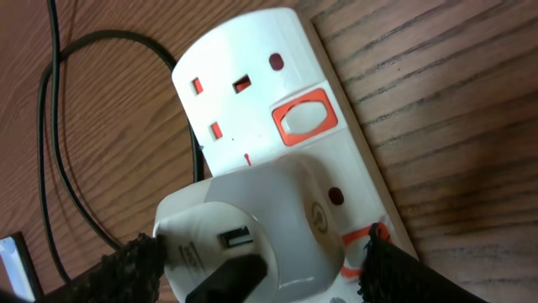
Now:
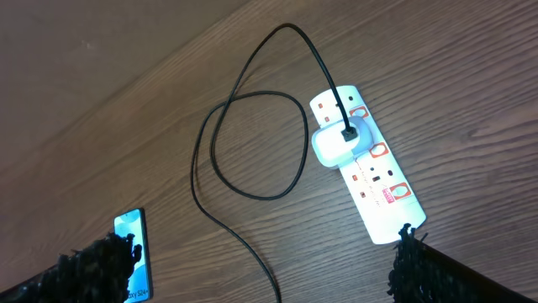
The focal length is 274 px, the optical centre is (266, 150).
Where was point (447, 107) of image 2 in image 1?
out of view
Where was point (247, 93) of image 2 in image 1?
[84, 35]
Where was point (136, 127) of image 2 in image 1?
out of view
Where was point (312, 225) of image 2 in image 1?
out of view
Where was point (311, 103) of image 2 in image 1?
[177, 77]
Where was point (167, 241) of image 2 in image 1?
[57, 286]
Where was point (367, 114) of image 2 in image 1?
[332, 122]
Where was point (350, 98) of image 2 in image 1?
[277, 59]
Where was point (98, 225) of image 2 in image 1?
out of view
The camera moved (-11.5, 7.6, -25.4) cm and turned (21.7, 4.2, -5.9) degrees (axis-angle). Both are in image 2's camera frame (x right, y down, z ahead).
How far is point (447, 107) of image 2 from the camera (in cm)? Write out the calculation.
Same point in image 1: out of view, so can't triangulate
Depth ≈ 33.4 cm
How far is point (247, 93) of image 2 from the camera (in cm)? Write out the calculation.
Same point in image 1: (84, 35)
Lens distortion: small
With the camera's turn undone = (84, 35) rotated by (-21.7, -4.2, 5.9) degrees = (80, 124)
Disparity in x = 80 − 247 = -167 px
Pixels from centre = 80 − 266 = -186 px
Depth = (focal length × move right − pixels from centre × move ahead) / disparity = (274 × (-11.5) − (-186) × (-25.4)) / (-167) = (-3151 − 4724.4) / (-167) = -7875.4 / (-167) = 47.2 cm
